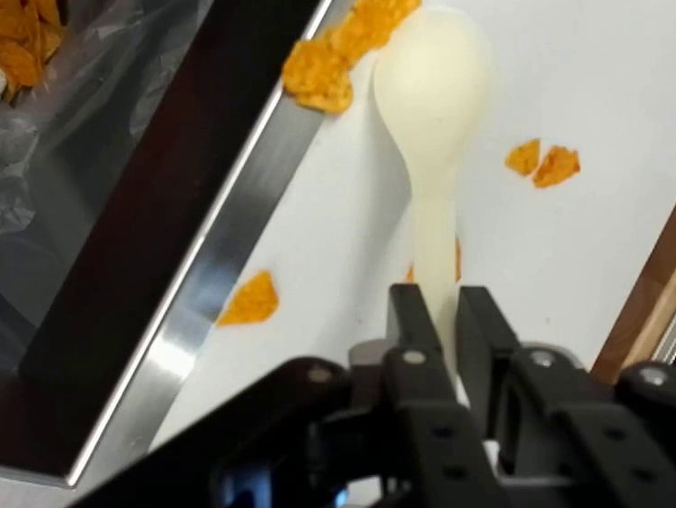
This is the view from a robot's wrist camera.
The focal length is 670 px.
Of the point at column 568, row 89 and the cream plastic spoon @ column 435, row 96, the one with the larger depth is the point at column 568, row 89.
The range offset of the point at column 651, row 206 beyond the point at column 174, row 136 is 0.10 m.
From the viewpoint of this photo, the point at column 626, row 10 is 0.27 m away.
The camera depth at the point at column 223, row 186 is 0.19 m.
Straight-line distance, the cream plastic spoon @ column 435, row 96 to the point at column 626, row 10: 0.12 m.
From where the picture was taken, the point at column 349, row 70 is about 0.20 m away.
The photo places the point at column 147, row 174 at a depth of 0.23 m.
